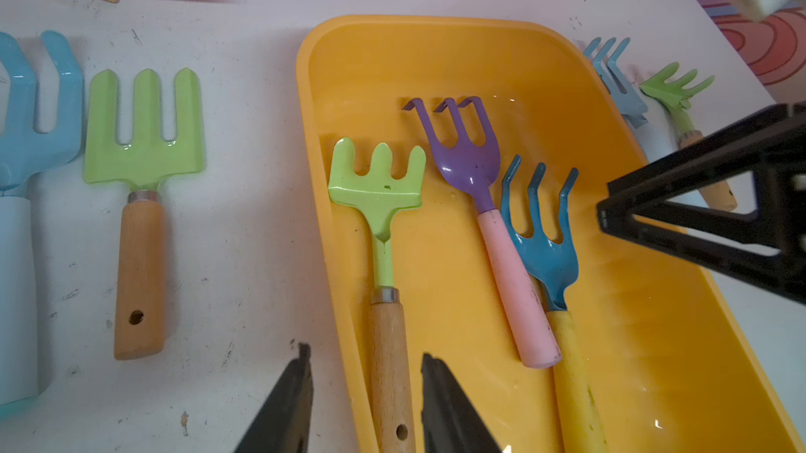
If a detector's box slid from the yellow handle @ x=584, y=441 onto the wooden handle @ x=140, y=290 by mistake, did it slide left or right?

left

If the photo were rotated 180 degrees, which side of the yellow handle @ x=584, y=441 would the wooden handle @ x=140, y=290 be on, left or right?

right

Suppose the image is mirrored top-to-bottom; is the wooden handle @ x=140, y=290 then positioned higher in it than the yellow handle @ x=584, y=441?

no

